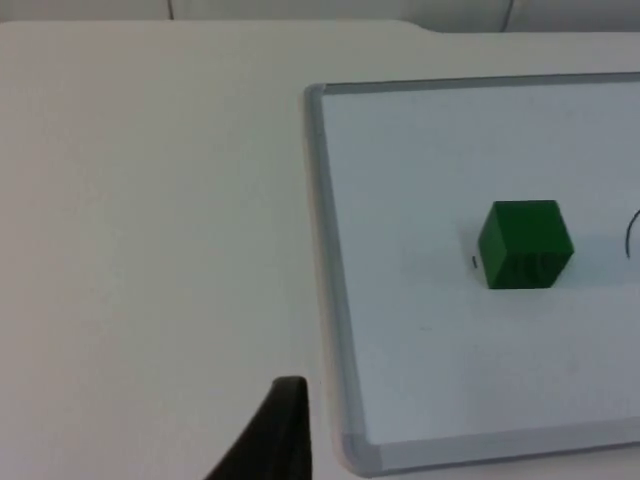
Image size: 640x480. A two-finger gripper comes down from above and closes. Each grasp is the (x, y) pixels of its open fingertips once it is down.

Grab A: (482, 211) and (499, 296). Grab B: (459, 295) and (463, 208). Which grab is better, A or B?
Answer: A

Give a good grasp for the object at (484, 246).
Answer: [[478, 223], [560, 287]]

